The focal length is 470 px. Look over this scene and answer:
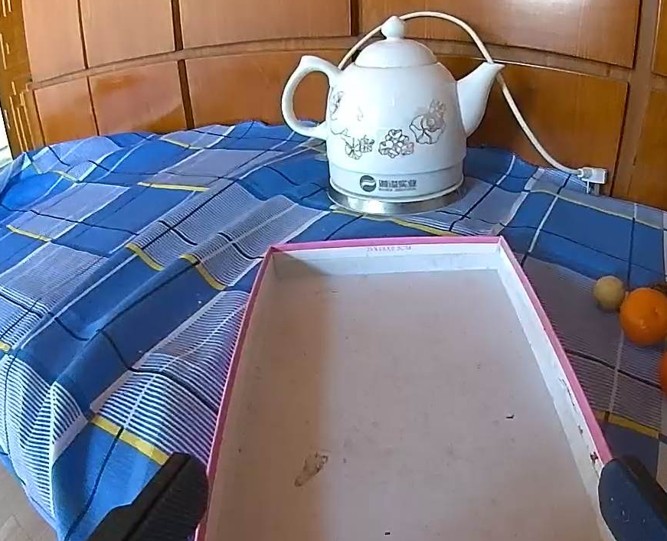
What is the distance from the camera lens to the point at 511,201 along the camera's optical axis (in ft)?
1.617

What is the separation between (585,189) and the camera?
0.513 meters

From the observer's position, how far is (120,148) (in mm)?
796

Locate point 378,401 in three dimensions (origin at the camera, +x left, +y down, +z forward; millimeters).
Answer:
(-25, 75, 264)

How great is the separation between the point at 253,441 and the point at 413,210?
305 mm

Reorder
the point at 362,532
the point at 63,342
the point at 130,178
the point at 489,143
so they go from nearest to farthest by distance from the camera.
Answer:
the point at 362,532, the point at 63,342, the point at 489,143, the point at 130,178

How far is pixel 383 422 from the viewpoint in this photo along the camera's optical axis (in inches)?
9.84

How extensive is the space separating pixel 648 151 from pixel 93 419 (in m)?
0.633

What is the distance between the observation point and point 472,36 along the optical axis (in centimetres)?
49.1

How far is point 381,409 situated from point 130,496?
0.506ft

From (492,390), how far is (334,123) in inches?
12.61

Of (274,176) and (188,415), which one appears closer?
(188,415)

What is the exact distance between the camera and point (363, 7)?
0.593m

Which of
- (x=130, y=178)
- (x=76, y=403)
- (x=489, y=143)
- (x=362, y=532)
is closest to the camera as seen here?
(x=362, y=532)

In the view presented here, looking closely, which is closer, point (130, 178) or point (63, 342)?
point (63, 342)

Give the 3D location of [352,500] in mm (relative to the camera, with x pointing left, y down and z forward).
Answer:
(-7, 112, 210)

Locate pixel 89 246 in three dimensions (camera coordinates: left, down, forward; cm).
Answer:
(28.5, -3.3, 49.6)

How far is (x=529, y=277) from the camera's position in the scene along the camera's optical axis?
0.361 metres

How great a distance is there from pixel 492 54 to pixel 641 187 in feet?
0.844

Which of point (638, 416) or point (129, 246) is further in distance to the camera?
point (129, 246)

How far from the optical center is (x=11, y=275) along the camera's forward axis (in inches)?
18.28

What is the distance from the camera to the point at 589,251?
39.1 centimetres
